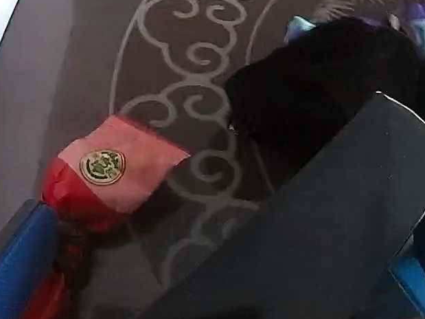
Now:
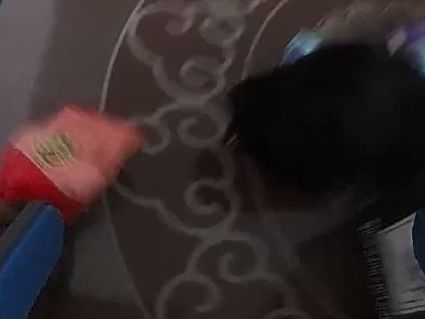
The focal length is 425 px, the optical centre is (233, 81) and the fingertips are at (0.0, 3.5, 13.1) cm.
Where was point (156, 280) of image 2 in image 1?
[162, 246]
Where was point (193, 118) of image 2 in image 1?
[199, 94]
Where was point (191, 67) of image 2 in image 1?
[198, 48]
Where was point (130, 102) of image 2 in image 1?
[138, 84]
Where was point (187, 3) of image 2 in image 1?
out of view
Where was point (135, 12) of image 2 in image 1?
[144, 2]
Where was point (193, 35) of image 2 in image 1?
[200, 19]
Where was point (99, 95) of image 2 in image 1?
[109, 79]
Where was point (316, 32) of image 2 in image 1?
[317, 12]
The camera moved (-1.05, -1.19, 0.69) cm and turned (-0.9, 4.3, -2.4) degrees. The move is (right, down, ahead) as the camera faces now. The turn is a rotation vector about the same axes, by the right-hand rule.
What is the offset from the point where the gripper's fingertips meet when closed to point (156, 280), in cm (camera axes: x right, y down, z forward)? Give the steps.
In image 1: (162, 246)
Lens distortion: too large to triangulate
Estimated depth ≈ 12.4 cm
Right of the camera ≈ -2.5 cm
Down from the camera ≈ 6.4 cm
Offset = (right, down, depth) - fingertips = (-2.5, 6.4, 12.4) - (0.0, 3.5, 13.1) = (-2.5, 2.9, -0.7) cm
Would closing now pinch that exact spot? no
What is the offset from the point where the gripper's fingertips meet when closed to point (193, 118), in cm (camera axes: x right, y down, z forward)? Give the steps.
In image 1: (199, 94)
Lens distortion: small
Without the rotation = (199, 94) rotated by (0.9, -4.3, 2.4) degrees = (166, 85)
Disparity in y = 85 - 118 = -33 px
Pixels from centre = 85 - 81 = 4 px
Depth = (focal length * move down - pixels from centre * move ahead) / disparity = (425 * (-1.19) - 4 * 0.69) / (-33) = (-505.75 - 2.76) / (-33) = -508.51 / (-33) = 15.4 cm
Right of the camera = (x - centre x) * depth / focal length = (193 - 233) * 15.4 / 425 = -1.4 cm
Down from the camera = (y - centre y) * depth / focal length = (118 - 81) * 15.4 / 425 = 1.3 cm
Offset = (right, down, depth) - fingertips = (-1.4, 1.3, 15.4) - (0.0, 3.5, 13.1) = (-1.4, -2.2, 2.3) cm
Would closing now pinch that exact spot? no
